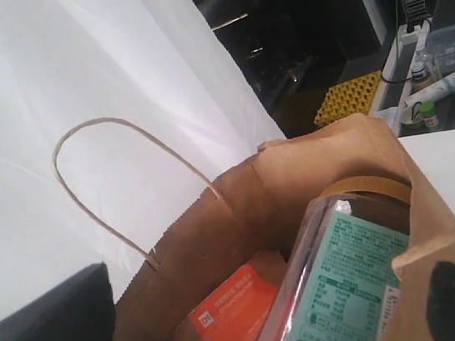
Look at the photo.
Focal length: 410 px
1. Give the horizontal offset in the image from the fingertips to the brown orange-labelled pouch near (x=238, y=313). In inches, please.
1 in left
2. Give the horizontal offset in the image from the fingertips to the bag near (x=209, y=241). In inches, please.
2 in left
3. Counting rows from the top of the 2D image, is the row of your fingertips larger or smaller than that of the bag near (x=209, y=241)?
Larger
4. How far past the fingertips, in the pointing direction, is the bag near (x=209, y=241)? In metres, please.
Approximately 0.17 m
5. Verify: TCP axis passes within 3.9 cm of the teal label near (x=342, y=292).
No
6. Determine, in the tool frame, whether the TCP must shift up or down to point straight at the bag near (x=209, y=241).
Down
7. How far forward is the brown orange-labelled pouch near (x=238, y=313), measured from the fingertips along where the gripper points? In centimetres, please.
Approximately 15 cm
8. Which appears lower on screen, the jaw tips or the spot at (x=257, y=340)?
The spot at (x=257, y=340)
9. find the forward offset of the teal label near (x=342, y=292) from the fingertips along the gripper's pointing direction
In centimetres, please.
Approximately 7 cm
